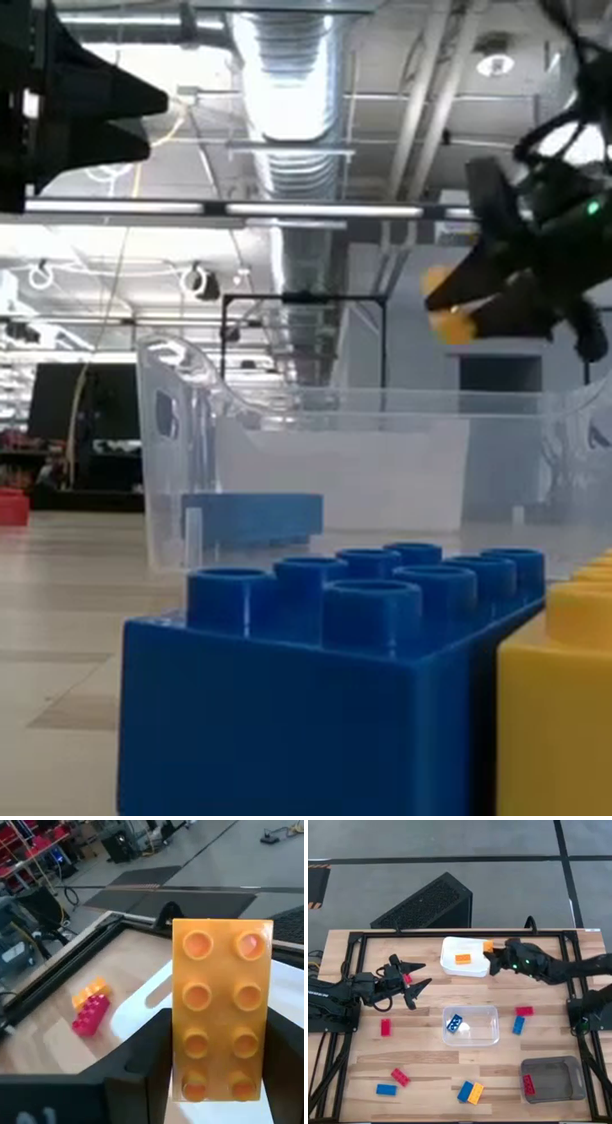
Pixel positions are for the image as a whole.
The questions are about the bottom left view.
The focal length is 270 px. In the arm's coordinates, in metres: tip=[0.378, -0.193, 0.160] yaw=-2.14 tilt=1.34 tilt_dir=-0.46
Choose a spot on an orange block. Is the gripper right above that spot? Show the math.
Orange block: at (222, 1006)
Spot straight below the gripper: (209, 1020)
Gap right in the picture ≈ 0.010 m
Gap up in the picture ≈ -0.012 m, after correcting for the viewing angle (in raw pixels, the point is above the landing spot)
Picture right, in the arm's axes = (cos(yaw), sin(yaw)) = (cos(-2.14), sin(-2.14)) = (-0.539, -0.842)
Picture up, in the arm's axes = (-sin(yaw), cos(yaw)) = (0.842, -0.539)
Move = gap right × picture right + gap up × picture up = 0.010 × (-0.539, -0.842) + (-0.012) × (0.842, -0.539) = (-0.015, -0.002) m
Target = tip + move = (0.378, -0.193) + (-0.015, -0.002) = (0.363, -0.195) m
Distance to move = √((-0.015)² + (-0.002)²) = 0.015 m
Lined up (within 0.02 m)? 0.015 < 0.02, so yes
